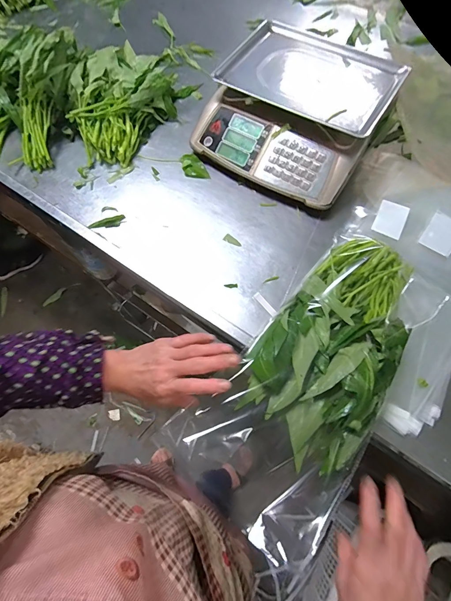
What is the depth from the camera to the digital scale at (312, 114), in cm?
66.3
